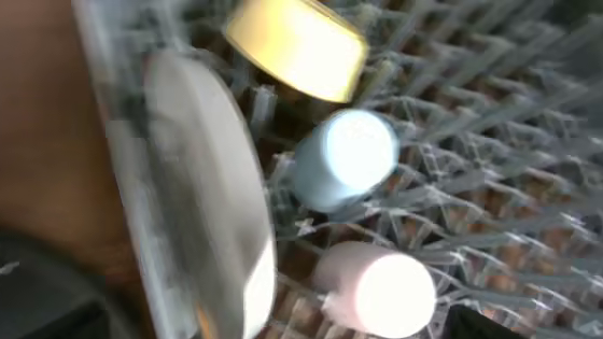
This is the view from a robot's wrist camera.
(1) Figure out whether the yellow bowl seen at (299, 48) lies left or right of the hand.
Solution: right
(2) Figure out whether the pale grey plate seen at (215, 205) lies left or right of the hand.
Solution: left
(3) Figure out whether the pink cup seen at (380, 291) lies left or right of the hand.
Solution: right
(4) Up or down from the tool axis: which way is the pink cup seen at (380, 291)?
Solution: down
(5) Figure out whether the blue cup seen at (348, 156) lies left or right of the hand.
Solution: right
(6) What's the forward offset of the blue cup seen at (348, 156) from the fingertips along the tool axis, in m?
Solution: 0.162 m
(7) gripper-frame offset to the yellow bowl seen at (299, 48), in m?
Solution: right by 0.017 m; up by 0.061 m; forward by 0.199 m
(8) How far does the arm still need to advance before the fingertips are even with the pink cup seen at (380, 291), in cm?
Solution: 11.4 cm
